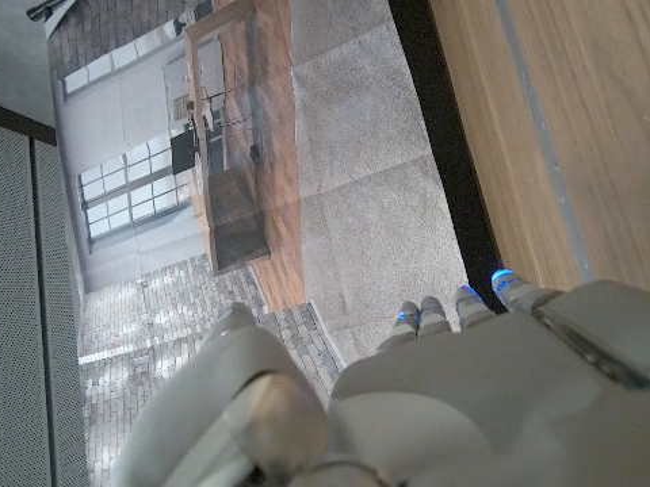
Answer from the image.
**What's nearer the camera in this picture, the spot at pixel (565, 46) or the spot at pixel (282, 337)? Return JSON.**
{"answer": "spot at pixel (565, 46)"}

**Looking at this photo, is the spot at pixel (519, 99) farther from the camera than the spot at pixel (53, 380)? Return JSON.**
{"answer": false}

**what is distance of the spot at pixel (466, 160) to the camera
(in millimeters) Return JSON.**
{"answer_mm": 484}

**is the spot at pixel (104, 66) more distant from the lens than the spot at pixel (496, 206)
Return JSON.**
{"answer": true}

**What is the true 3D distance from the spot at pixel (496, 206) to the spot at pixel (104, 66) in millimeters? Return JSON.**
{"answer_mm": 879}

